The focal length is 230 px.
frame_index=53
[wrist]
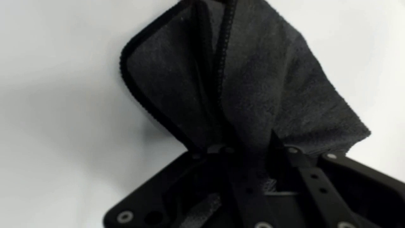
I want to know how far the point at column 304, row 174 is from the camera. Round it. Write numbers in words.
ten centimetres
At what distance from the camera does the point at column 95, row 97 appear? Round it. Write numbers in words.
sixteen centimetres
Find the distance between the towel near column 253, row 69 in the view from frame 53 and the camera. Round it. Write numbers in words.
fourteen centimetres
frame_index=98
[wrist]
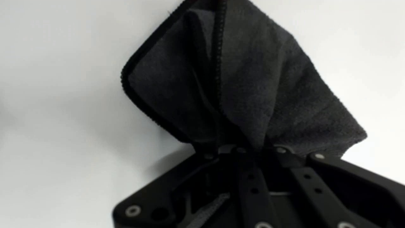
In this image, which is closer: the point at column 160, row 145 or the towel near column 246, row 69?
the towel near column 246, row 69
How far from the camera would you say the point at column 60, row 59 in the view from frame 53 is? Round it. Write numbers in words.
sixteen centimetres
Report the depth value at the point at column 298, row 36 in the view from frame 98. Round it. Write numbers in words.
eighteen centimetres
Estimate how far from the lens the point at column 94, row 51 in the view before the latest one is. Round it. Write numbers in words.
sixteen centimetres
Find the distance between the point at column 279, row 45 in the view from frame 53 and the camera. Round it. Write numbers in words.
fourteen centimetres
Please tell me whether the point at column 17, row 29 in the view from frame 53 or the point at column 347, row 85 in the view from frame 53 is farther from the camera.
the point at column 347, row 85 in the view from frame 53
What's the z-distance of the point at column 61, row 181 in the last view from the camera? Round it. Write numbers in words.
nineteen centimetres
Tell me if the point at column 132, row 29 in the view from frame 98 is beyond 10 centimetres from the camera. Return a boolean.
true
